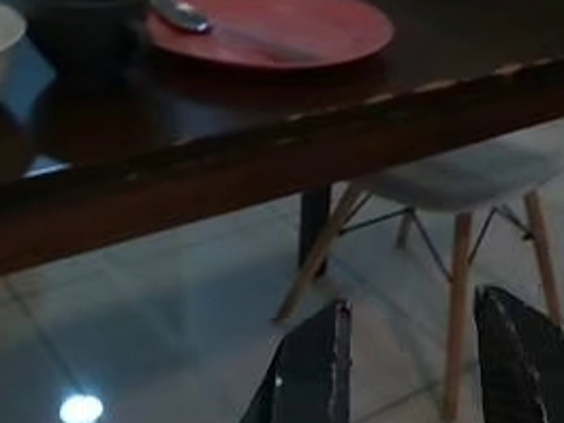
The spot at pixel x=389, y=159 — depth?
67.0 centimeters

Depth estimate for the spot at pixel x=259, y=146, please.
58.4 centimeters

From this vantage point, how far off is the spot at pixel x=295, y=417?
8.2 centimeters

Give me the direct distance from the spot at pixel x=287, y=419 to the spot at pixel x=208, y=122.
51.0 centimeters

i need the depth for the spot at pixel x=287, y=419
8.2 centimeters

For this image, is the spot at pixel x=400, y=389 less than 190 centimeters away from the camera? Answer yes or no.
yes

